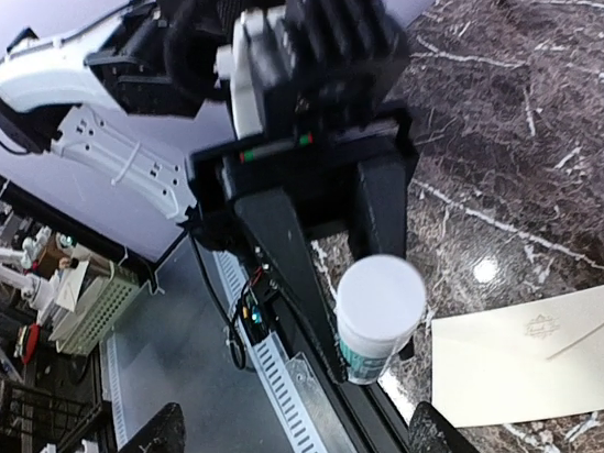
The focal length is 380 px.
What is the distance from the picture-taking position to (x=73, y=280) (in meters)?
0.720

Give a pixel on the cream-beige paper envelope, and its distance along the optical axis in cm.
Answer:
(548, 352), 27.0 cm

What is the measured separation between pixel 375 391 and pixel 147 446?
333 millimetres

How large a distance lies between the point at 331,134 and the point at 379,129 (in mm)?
23

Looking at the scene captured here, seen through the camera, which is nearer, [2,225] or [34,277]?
[2,225]

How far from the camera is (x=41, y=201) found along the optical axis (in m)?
0.580

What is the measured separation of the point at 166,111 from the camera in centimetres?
22.1

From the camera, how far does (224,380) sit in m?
0.489

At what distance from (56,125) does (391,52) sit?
0.411 m

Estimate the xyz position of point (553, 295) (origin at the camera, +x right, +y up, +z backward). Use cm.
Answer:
(23.4, -6.3, -29.3)

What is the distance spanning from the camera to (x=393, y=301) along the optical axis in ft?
0.298

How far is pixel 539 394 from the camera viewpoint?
0.846 feet

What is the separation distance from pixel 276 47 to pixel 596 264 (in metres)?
0.354

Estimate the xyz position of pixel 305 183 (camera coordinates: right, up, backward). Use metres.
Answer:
(0.001, 0.017, -0.145)

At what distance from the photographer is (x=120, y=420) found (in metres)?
0.593

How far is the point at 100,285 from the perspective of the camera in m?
0.694

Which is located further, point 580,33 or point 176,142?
point 176,142

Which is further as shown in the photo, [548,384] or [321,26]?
[548,384]
